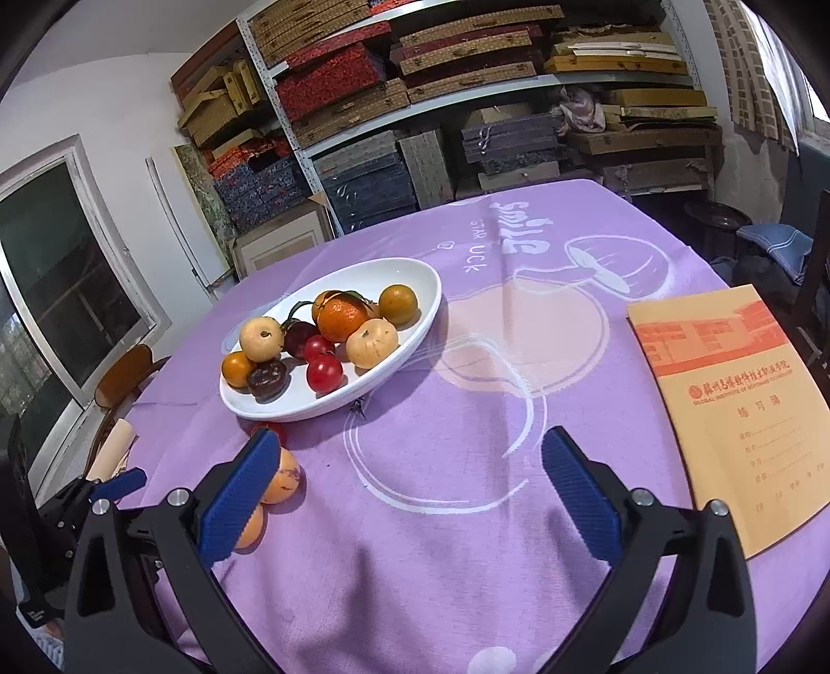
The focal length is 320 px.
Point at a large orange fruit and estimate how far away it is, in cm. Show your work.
Position in the image: (341, 314)
Edges: (321, 334), (358, 298)
Size in pixels = sqrt((358 - 321)^2 + (334 - 298)^2) = 52 px
True size: about 4.6 cm
Distance from the camera = focal length * true size / size in pixels = 320 * 4.6 / 52 = 28.3 cm
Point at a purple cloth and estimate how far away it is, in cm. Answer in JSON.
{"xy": [428, 548], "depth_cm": 14.7}
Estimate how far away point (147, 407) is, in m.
0.425
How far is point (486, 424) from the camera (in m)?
0.201
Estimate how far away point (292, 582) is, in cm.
14.6
